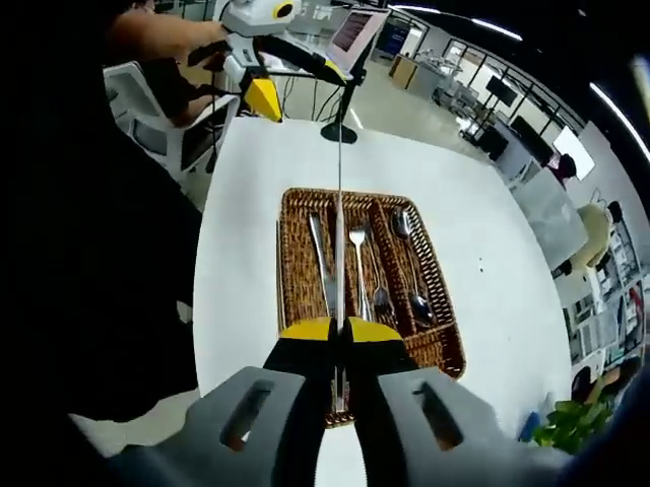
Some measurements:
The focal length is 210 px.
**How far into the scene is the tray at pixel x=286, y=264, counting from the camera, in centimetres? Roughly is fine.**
I'd estimate 27 cm.

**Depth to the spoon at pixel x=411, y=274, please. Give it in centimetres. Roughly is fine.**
36 cm from the camera.

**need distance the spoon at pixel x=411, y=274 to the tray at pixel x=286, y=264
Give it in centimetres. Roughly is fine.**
Straight line: 22 cm.

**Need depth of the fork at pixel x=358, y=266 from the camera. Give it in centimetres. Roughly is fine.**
About 34 cm.

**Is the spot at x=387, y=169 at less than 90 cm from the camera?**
yes

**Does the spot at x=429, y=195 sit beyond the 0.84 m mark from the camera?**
no

